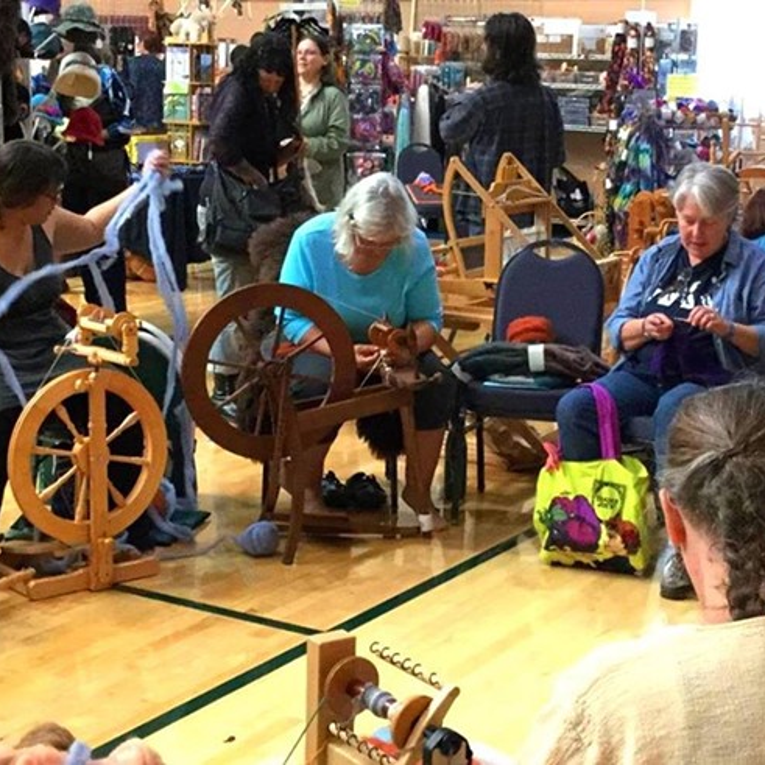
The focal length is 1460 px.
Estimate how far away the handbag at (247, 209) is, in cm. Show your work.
Edges: (214, 162), (214, 255)
Physical span parallel to the image plane ~ 35.9 cm
Apparent span = 255 - 162 = 93 px
Depth = focal length * physical span / apparent span = 1460 * 35.9 / 93 = 563.6 cm
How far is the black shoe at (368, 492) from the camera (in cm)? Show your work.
Edges: (345, 494), (387, 494)
Physical span parallel to the image plane ~ 12.9 cm
Apparent span = 387 - 345 = 42 px
Depth = focal length * physical span / apparent span = 1460 * 12.9 / 42 = 448.4 cm
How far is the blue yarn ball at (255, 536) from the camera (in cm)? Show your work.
Edges: (235, 539), (280, 539)
Physical span parallel to the image plane ~ 12.3 cm
Apparent span = 280 - 235 = 45 px
Depth = focal length * physical span / apparent span = 1460 * 12.3 / 45 = 399.1 cm
